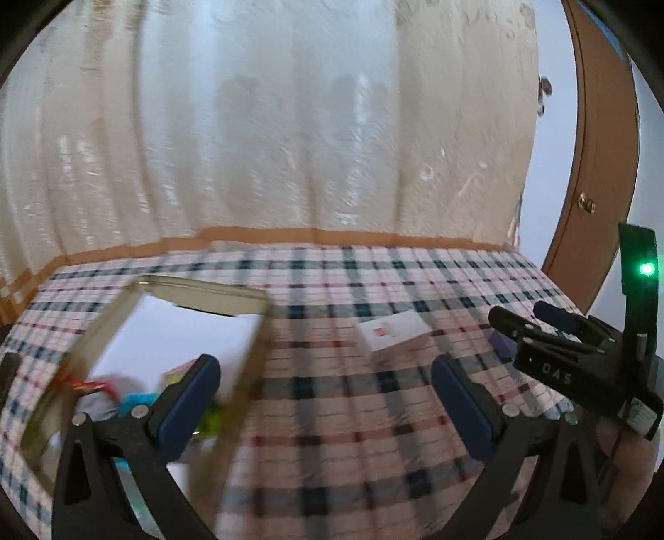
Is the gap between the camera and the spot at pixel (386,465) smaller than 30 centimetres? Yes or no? Yes
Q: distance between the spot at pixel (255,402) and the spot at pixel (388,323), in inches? Around 6.2 inches
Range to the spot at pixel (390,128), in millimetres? Around 329 millimetres
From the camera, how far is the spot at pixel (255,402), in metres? Around 0.207 metres
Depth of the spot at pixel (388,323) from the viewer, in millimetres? Around 265 millimetres
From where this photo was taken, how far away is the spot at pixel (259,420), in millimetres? Around 193 millimetres
